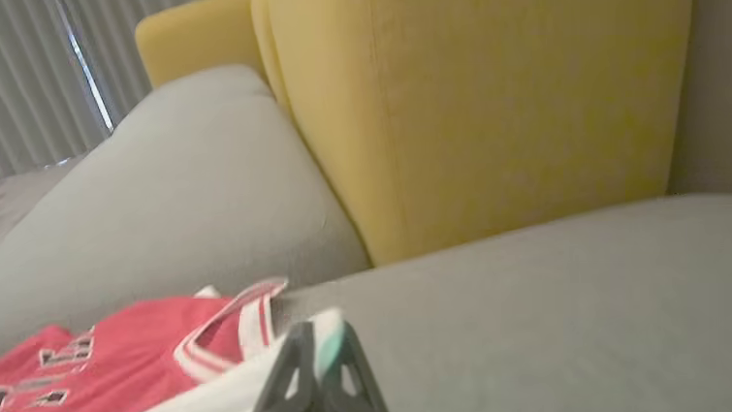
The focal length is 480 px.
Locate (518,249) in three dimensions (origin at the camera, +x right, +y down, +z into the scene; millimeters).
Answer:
(108, 32, 354)

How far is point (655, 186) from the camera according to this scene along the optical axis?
20.67 inches

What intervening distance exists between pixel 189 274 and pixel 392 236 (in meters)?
0.224

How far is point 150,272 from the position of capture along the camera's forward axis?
507 mm

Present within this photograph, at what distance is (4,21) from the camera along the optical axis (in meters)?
3.059

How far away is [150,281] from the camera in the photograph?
0.500 meters

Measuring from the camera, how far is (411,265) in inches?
14.47

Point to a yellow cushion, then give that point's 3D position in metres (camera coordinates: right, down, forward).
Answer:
(470, 85), at (0.087, -0.099, 0.441)

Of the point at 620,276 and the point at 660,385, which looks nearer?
the point at 660,385

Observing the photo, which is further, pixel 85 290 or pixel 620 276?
pixel 85 290

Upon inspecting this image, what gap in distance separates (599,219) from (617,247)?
63 mm

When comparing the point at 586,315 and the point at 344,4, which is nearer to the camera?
the point at 586,315

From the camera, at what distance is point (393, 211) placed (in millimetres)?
503

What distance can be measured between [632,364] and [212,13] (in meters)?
2.681

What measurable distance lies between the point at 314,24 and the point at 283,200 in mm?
199

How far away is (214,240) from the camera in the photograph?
1.756 ft

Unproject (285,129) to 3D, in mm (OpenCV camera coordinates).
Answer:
(-168, -156, 1027)

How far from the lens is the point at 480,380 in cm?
22.5
